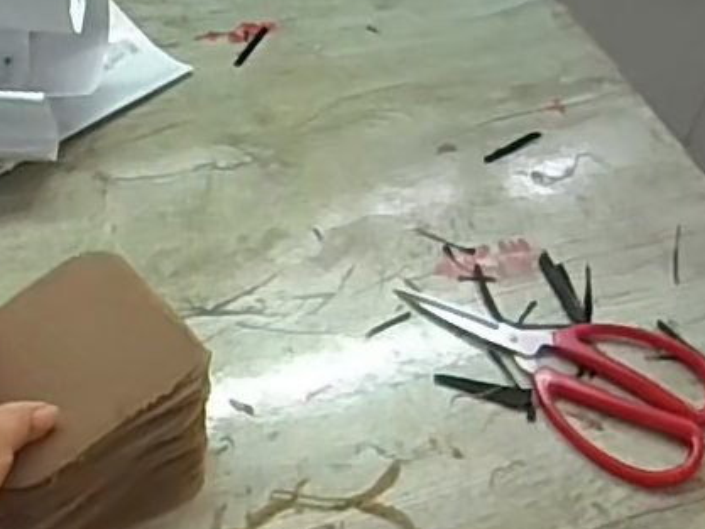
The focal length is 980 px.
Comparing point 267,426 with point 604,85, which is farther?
point 604,85

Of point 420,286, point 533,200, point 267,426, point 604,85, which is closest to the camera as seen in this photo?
point 267,426

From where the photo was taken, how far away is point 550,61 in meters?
0.796

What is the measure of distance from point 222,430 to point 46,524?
113 mm

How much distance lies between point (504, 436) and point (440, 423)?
36 millimetres

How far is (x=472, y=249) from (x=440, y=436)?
0.147 m

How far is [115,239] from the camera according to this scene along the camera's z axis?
63.0 cm

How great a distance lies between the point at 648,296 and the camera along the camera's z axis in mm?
640

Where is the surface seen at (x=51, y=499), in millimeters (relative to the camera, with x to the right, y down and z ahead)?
(-141, 110, 459)

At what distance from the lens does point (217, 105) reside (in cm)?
72.6

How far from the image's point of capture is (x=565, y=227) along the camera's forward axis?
0.675 m

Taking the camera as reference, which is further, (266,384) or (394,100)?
(394,100)

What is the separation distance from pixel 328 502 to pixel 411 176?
0.259 metres

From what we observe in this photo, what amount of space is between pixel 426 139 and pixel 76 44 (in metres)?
0.262

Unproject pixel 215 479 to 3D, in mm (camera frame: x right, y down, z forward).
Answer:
(-73, 114, 526)

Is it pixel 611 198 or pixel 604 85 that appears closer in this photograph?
pixel 611 198

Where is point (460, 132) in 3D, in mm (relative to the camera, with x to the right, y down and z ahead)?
(80, -98, 728)

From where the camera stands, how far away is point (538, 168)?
712mm

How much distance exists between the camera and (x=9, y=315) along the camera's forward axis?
18.97 inches

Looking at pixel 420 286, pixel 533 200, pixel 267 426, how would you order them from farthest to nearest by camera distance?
pixel 533 200 > pixel 420 286 > pixel 267 426

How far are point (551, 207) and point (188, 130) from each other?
0.867 ft

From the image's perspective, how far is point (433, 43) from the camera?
798 mm

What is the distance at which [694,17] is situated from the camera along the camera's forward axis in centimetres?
123.9
